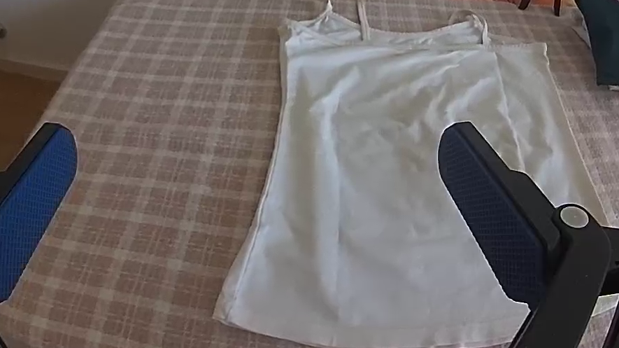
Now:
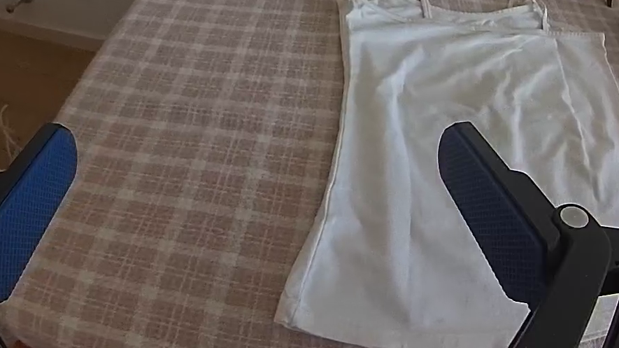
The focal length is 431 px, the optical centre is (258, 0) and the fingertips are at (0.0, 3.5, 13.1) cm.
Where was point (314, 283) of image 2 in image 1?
[249, 285]
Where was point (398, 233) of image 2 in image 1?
[326, 240]
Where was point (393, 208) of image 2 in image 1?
[322, 217]
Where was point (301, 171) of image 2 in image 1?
[239, 186]
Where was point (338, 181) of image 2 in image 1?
[271, 195]
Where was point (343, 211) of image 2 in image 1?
[275, 221]
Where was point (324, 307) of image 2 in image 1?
[259, 305]
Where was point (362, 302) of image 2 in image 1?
[293, 301]
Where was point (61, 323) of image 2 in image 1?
[32, 323]
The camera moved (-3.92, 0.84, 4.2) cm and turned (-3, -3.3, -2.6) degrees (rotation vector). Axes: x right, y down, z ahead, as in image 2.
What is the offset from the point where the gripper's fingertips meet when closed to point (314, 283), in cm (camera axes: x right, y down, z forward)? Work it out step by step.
Match in image 1: (249, 285)
Lens distortion: too large to triangulate
Estimated depth: about 24.9 cm
Right of the camera: about 3.9 cm
Down from the camera: about 19.6 cm
Offset = (right, down, depth) - fingertips = (3.9, 19.6, 24.9) - (0.0, 3.5, 13.1) = (3.9, 16.1, 11.8) cm
Is that point where the fingertips would close? no
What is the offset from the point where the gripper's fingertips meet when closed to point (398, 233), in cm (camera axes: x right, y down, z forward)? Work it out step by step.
Match in image 1: (326, 240)
Lens distortion: too large to triangulate
Estimated depth: about 27.6 cm
Right of the camera: about 10.5 cm
Down from the camera: about 17.4 cm
Offset = (right, down, depth) - fingertips = (10.5, 17.4, 27.6) - (0.0, 3.5, 13.1) = (10.5, 13.9, 14.5) cm
Is that point where the fingertips would close? no
